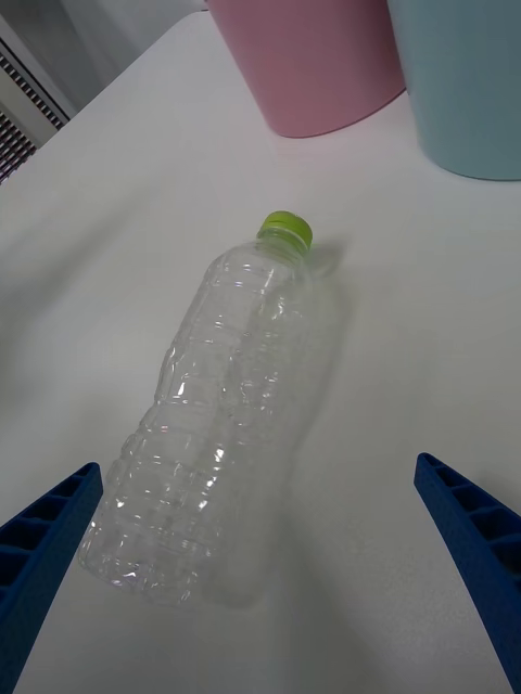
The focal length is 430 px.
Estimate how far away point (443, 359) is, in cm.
20.4
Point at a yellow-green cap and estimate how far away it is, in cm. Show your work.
Pixel: (299, 228)
Opposite edges: (264, 222), (311, 233)
Span in pixels = √((311 - 264)² + (233 - 222)²) = 48 px
Real span ≈ 2.8 cm
Distance from the camera = focal length · real span / span in pixels = 430 · 2.8 / 48 = 25.1 cm
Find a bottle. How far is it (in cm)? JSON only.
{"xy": [183, 504], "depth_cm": 17.8}
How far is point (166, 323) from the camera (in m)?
0.315
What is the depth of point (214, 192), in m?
0.381
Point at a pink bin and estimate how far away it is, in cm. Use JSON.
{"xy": [301, 68], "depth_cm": 31.1}
